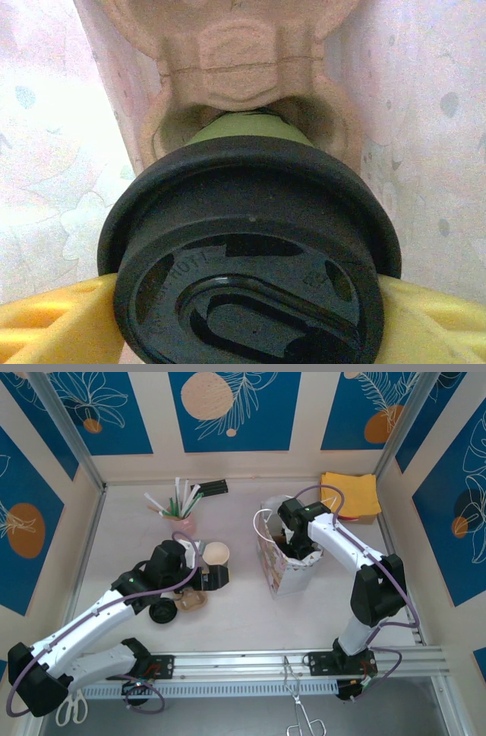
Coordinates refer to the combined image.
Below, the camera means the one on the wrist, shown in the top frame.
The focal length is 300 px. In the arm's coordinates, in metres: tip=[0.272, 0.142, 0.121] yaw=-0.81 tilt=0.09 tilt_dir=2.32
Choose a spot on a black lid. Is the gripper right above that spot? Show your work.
Black lid: pixel (251, 259)
Going straight down, the gripper lands at: (246, 288)
Gap right in the image ≈ 0.002 m
Gap up in the image ≈ 0.021 m
Image right, in the arm's axes = (cos(yaw), sin(yaw)) = (cos(-0.81), sin(-0.81)) = (0.689, -0.724)
Image up, in the arm's axes = (-sin(yaw), cos(yaw)) = (0.724, 0.689)
Move = gap right × image right + gap up × image up = 0.002 × (0.689, -0.724) + 0.021 × (0.724, 0.689) = (0.017, 0.013) m
Target = tip + move = (0.272, 0.142) + (0.017, 0.013) = (0.289, 0.155) m
Distance to move = √(0.017² + 0.013²) = 0.021 m
Lined up (within 0.02 m)? 0.021 ≥ 0.02, so no
